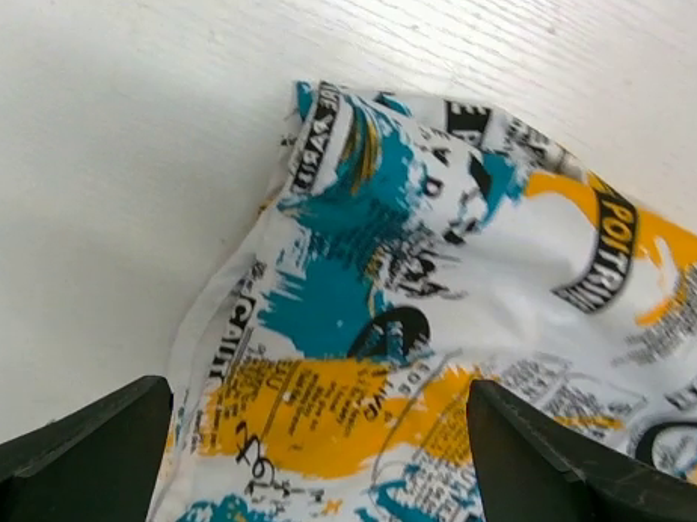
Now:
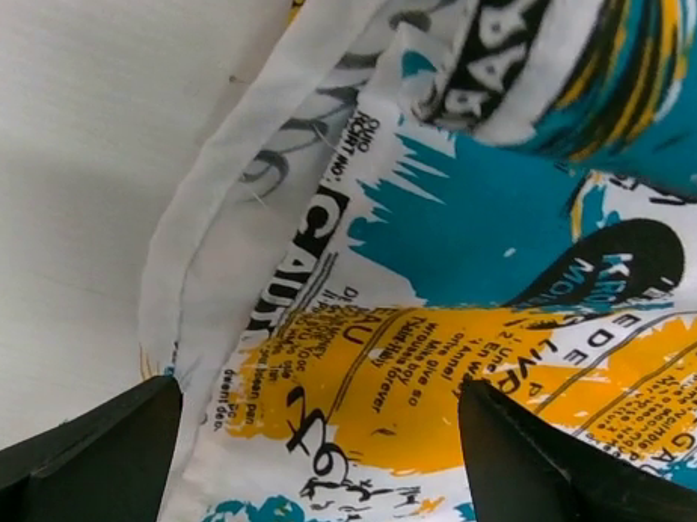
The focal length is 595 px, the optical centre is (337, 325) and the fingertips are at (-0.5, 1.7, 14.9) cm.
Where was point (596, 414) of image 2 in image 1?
[427, 435]
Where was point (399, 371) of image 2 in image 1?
[302, 409]
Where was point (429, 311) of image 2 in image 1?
[310, 363]
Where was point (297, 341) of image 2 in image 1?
[239, 389]
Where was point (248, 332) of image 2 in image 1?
[209, 379]
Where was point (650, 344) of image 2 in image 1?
[442, 385]
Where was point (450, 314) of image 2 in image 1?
[324, 366]
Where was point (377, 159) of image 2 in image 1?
[268, 281]
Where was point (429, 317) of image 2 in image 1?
[313, 369]
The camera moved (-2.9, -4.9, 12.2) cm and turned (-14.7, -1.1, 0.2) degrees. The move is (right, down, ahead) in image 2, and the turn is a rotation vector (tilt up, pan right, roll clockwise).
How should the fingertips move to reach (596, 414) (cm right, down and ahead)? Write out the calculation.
Match in image 1: (427, 435)
Lens distortion: small
Without the rotation = (427, 435) rotated by (14.7, 1.1, -0.2) degrees = (438, 281)
Disparity in x = 438 − 596 = -158 px
Pixels from centre = 438 − 337 = 101 px
Depth = (focal length × move right − pixels from centre × move ahead) / disparity = (595 × (-2.9) − 101 × 12.2) / (-158) = (-1725.5 − 1232.2) / (-158) = -2957.7 / (-158) = 18.7 cm
Right of the camera = (x − centre x) × depth / focal length = (596 − 337) × 18.7 / 595 = 8.1 cm
Down from the camera = (y − centre y) × depth / focal length = (414 − 325) × 18.7 / 595 = 2.8 cm
Offset = (right, down, depth) − fingertips = (8.1, 2.8, 18.7) − (-0.5, 1.7, 14.9) = (8.6, 1.1, 3.8) cm
If I closed now, would that point be between the fingertips? no
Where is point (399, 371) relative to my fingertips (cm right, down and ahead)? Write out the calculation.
Match in image 1: (302, 409)
Lens distortion: small
Without the rotation = (302, 409) rotated by (14.7, 1.1, -0.2) degrees = (314, 256)
Disparity in y = 256 − 371 = -115 px
Pixels from centre = 256 − 325 = -69 px
Depth = (focal length × move down − pixels from centre × move ahead) / disparity = (595 × (-4.9) − (-69) × 12.2) / (-115) = (-2915.5 − (-841.8)) / (-115) = -2073.7 / (-115) = 18.0 cm
Right of the camera = (x − centre x) × depth / focal length = (399 − 337) × 18.0 / 595 = 1.9 cm
Down from the camera = (y − centre y) × depth / focal length = (371 − 325) × 18.0 / 595 = 1.4 cm
Offset = (right, down, depth) − fingertips = (1.9, 1.4, 18.0) − (-0.5, 1.7, 14.9) = (2.4, -0.3, 3.1) cm
If I closed now, would that point be between the fingertips? no
